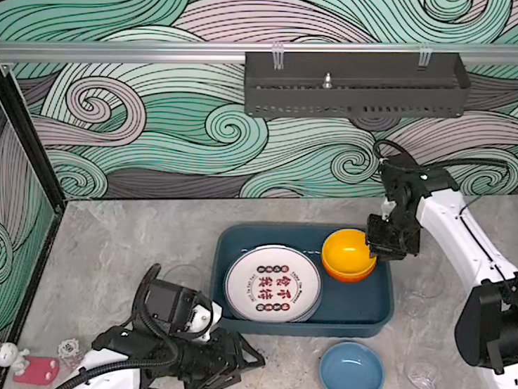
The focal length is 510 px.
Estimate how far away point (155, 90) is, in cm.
107.1
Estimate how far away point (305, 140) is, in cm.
115.6
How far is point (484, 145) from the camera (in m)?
1.18
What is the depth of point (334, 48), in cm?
98.6
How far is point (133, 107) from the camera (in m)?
1.10
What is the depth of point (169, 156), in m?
1.21
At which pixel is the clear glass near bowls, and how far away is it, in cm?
(426, 376), 93.1 cm
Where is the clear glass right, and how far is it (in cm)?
(420, 285), 106.6 cm
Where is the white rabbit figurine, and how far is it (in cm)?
(4, 353), 89.0 cm
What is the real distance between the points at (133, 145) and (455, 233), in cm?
76.6
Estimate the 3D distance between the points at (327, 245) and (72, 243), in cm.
57.9
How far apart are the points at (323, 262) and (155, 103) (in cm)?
48.8
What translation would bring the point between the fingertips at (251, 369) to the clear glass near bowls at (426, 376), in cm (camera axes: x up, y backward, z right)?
-3.9, -10.6, 31.5
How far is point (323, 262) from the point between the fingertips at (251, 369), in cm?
31.4
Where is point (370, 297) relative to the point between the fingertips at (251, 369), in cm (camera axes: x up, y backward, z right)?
9.2, -21.8, 23.1
